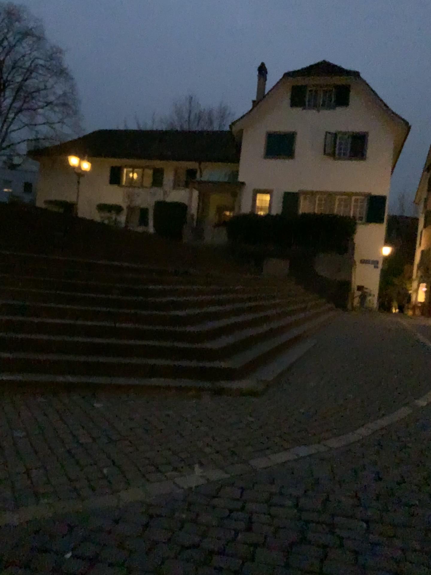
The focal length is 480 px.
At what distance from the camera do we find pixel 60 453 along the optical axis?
10.6 ft

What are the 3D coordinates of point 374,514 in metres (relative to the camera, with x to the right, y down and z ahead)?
(0.92, 1.34, 2.77)

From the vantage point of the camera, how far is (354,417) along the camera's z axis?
181 inches

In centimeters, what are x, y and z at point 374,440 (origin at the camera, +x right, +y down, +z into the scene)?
(137, 135, 409)

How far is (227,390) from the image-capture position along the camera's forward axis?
4992 millimetres

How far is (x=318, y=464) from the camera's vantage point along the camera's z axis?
11.3 feet

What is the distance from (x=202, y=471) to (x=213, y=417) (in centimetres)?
105

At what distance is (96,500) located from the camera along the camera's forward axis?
270 cm

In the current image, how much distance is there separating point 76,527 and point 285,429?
2.15 meters

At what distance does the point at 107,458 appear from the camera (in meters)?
3.25

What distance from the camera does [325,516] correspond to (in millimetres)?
2691

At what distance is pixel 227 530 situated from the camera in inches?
98.3

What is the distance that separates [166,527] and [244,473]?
2.75ft

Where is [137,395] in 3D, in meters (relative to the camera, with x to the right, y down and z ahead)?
(-0.75, 1.10, 4.62)

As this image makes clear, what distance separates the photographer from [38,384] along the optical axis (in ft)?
15.0
